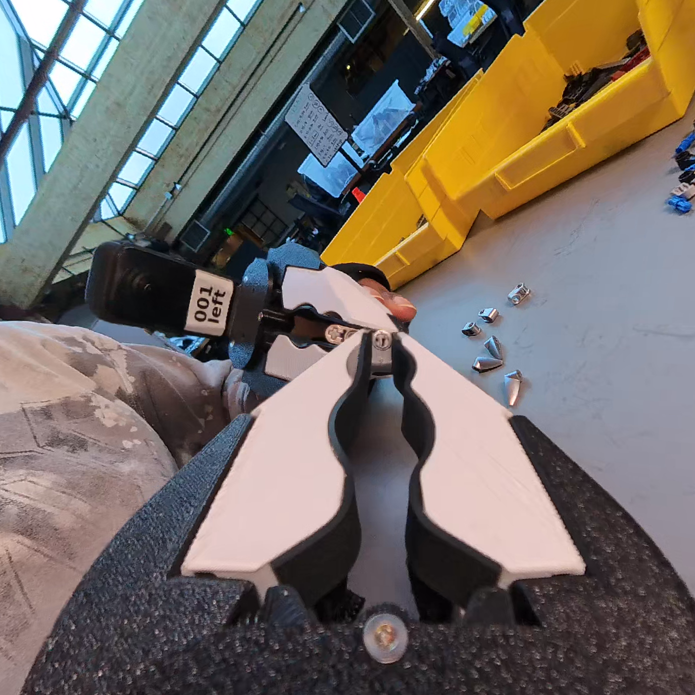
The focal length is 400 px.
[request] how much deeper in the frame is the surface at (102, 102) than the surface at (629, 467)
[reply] approx. 464.3 cm
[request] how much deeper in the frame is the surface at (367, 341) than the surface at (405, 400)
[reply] approx. 2.7 cm
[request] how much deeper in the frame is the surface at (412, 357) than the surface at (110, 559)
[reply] approx. 5.1 cm
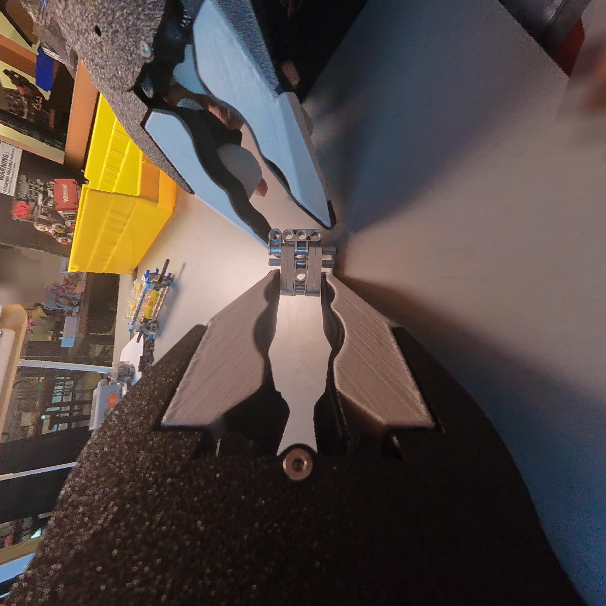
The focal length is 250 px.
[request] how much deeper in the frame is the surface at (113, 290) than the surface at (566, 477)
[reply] approx. 193.3 cm
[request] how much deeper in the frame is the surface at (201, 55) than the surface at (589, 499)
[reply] approx. 3.7 cm
